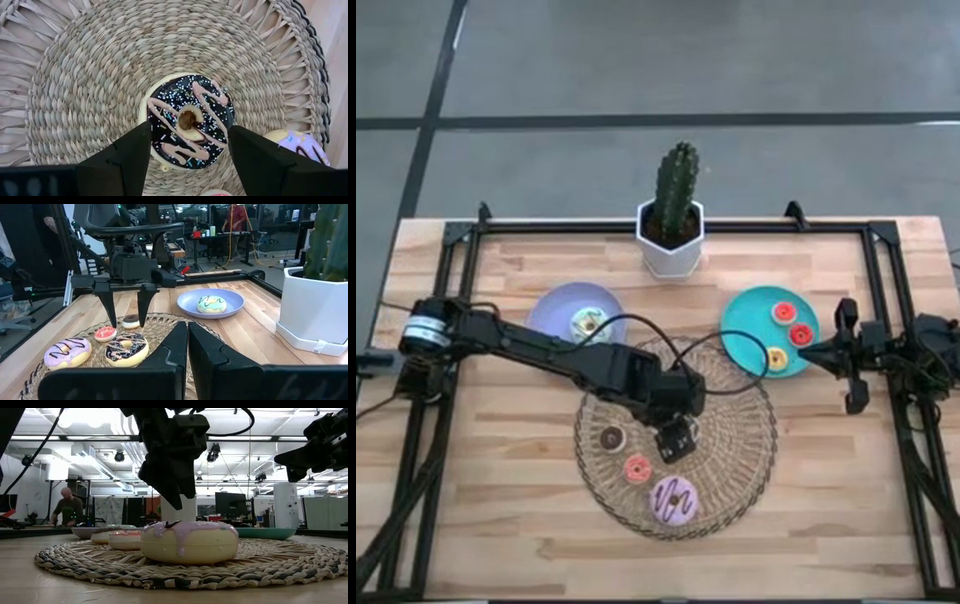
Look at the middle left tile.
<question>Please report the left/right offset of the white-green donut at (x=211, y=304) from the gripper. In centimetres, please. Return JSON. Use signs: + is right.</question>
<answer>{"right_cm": 9}</answer>
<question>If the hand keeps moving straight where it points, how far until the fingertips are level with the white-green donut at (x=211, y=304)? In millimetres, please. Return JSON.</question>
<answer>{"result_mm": 355}</answer>
